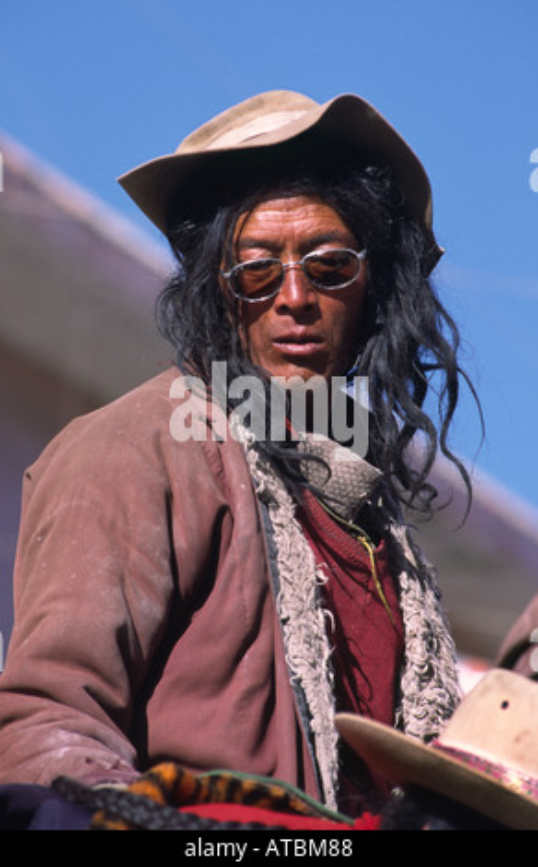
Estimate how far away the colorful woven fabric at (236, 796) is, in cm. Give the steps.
Endpoints: (91, 817), (377, 817)
True span ≈ 23.0 cm
Apparent span = 377 - 91 = 286 px
Focal length ≈ 6230 px
Depth = focal length × true span / apparent span = 6230 × 23.0 / 286 = 501.0 cm
